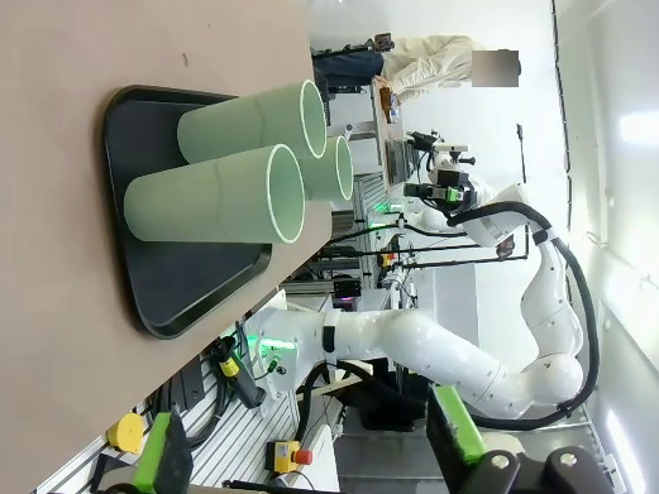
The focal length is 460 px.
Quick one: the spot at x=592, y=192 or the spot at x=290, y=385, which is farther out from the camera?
spot at x=592, y=192
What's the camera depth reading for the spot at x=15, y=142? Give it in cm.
27.5
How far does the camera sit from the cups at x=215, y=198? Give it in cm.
36.5
